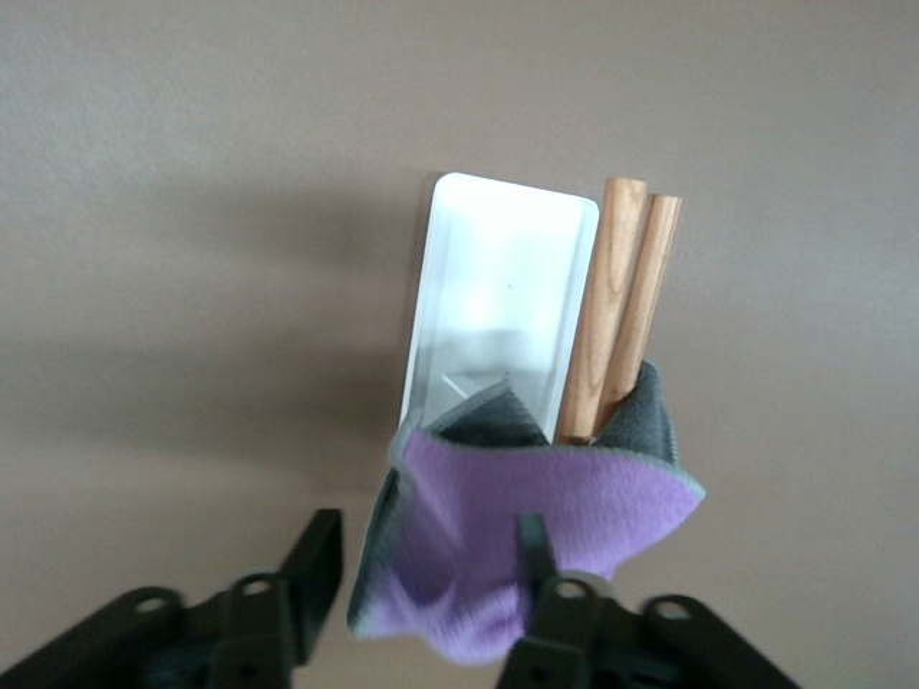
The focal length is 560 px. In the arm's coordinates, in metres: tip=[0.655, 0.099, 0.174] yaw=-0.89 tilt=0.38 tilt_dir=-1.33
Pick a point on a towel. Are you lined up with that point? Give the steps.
Towel: pixel (438, 573)
Spot straight below the gripper: (421, 546)
Gap right in the image ≈ 0.003 m
Gap up in the image ≈ -0.005 m
Image right, in the arm's axes = (cos(yaw), sin(yaw)) = (cos(-0.89), sin(-0.89)) = (0.629, -0.777)
Image up, in the arm's axes = (-sin(yaw), cos(yaw)) = (0.777, 0.629)
Move = gap right × image right + gap up × image up = 0.003 × (0.629, -0.777) + (-0.005) × (0.777, 0.629) = (-0.002, -0.005) m
Target = tip + move = (0.655, 0.099) + (-0.002, -0.005) = (0.653, 0.094) m
Distance to move = √((-0.002)² + (-0.005)²) = 0.005 m
Lined up (within 0.02 m)? 0.005 < 0.02, so yes
